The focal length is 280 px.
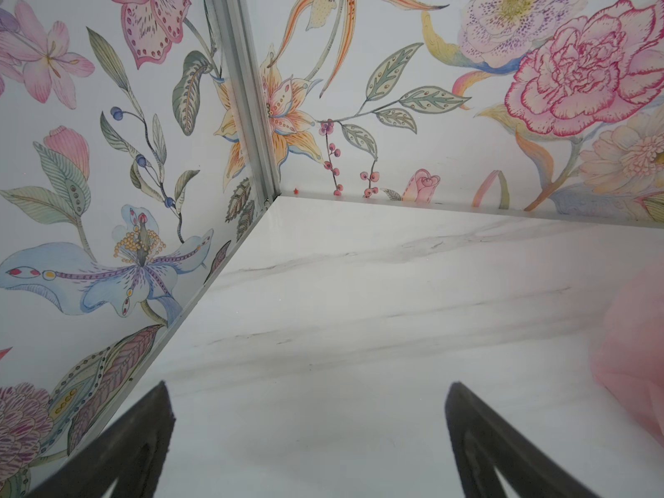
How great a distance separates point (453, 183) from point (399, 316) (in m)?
0.261

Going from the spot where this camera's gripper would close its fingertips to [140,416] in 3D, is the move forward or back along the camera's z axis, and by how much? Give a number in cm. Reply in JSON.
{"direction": "back", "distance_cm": 2.0}

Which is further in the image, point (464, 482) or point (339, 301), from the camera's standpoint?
point (339, 301)

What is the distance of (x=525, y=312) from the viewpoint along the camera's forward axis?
0.978ft

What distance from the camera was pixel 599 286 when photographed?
318 mm

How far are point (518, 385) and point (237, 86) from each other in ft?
1.596

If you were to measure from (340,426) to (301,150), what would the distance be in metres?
0.404

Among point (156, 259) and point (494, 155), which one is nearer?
point (156, 259)

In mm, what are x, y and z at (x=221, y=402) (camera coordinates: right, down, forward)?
(-98, 126, 241)

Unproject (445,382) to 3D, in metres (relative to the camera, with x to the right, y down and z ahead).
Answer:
(0.095, 0.106, 0.250)

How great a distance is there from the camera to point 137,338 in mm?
318

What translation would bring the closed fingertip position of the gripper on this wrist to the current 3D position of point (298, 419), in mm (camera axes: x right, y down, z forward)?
(-20, 81, 135)

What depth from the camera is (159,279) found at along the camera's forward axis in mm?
337

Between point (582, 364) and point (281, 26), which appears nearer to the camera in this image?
point (582, 364)

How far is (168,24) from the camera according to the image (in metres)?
0.300

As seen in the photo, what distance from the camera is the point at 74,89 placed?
222 mm

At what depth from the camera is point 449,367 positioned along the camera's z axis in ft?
0.850

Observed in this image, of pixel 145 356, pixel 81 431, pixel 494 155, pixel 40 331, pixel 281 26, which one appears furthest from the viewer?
pixel 494 155

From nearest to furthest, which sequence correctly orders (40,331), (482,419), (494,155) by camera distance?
1. (482,419)
2. (40,331)
3. (494,155)

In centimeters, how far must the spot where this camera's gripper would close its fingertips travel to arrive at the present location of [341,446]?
15.3

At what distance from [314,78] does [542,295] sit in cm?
39.4

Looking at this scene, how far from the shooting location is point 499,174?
0.439 metres

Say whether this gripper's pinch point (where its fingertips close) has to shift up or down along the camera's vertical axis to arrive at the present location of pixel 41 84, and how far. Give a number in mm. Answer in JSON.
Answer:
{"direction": "up", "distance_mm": 171}

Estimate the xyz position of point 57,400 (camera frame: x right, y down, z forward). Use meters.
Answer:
(-0.256, 0.132, 0.242)

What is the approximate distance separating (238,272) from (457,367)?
10.42 inches

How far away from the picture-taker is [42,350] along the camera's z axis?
0.227 meters

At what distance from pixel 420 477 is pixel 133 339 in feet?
1.045
